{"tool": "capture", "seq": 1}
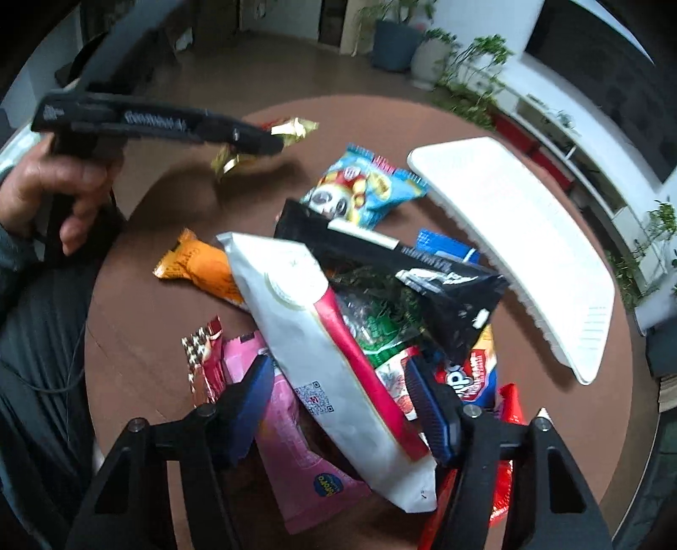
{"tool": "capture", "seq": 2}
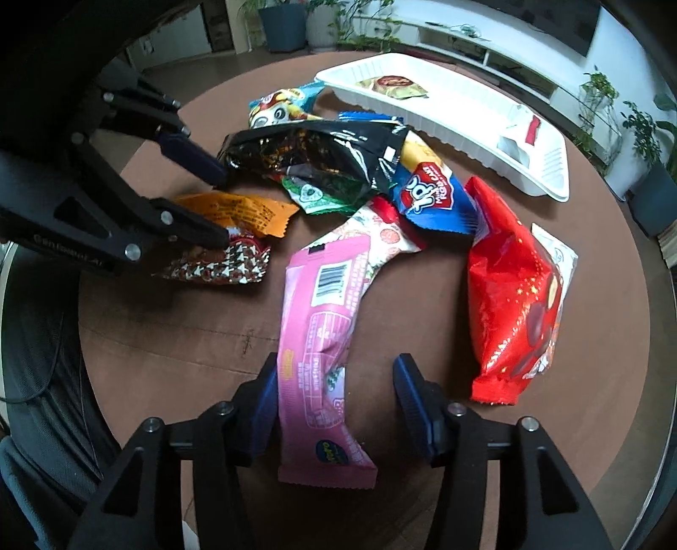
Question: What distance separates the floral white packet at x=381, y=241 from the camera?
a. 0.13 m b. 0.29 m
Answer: a

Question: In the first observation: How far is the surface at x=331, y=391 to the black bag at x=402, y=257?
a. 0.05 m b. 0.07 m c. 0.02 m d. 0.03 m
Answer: b

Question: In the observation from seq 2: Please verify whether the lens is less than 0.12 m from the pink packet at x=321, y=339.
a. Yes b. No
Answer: a

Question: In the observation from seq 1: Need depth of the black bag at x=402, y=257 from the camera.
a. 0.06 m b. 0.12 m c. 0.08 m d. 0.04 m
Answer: b

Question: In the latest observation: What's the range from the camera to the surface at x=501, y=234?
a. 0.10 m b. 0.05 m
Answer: a

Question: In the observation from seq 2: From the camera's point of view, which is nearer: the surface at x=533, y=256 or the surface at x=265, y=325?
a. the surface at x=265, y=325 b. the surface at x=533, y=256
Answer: b

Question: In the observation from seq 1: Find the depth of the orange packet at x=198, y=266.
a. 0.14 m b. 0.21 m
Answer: a

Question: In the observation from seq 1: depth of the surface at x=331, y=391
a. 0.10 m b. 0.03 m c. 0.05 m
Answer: a

